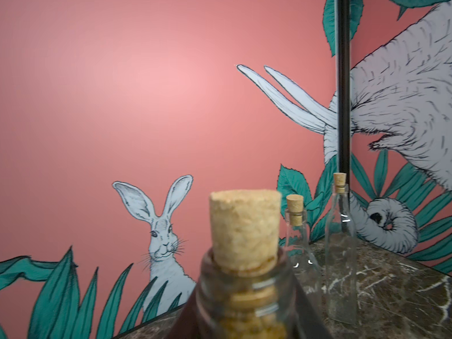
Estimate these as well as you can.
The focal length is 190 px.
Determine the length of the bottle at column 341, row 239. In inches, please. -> about 10.8 in
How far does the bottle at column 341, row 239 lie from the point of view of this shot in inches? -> about 14.3 in
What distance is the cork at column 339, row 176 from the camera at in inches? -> about 14.7 in
